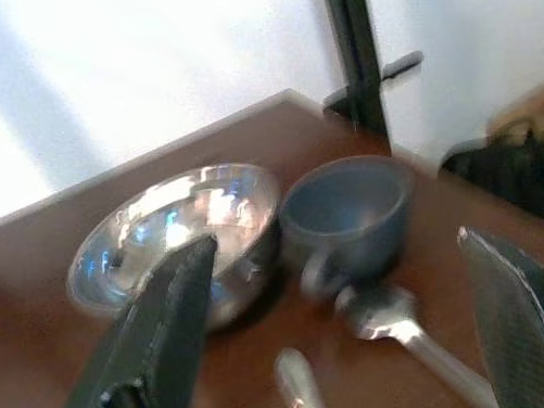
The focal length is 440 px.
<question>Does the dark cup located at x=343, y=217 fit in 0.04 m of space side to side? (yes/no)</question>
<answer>No.</answer>
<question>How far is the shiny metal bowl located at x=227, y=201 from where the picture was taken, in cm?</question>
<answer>36.9 cm.</answer>
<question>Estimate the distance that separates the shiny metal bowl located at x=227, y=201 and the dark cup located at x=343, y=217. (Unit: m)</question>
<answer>0.099 m.</answer>
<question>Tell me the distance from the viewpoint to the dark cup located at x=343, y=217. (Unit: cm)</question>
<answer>33.9 cm.</answer>
